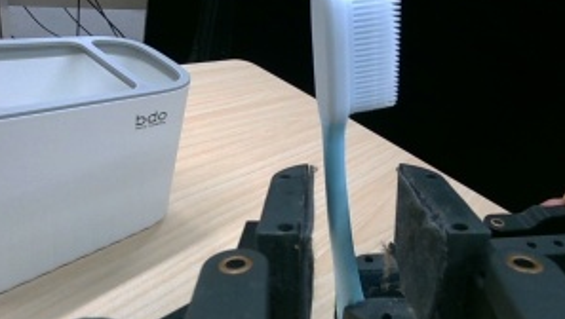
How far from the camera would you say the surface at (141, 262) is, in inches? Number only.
10.8

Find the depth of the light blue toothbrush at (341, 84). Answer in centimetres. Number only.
10.2

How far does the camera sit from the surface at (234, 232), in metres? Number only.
0.320

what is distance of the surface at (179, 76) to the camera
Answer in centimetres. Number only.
26.1

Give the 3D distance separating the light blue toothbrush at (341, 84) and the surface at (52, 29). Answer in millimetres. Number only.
2091

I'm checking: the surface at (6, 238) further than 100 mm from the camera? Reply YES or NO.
YES

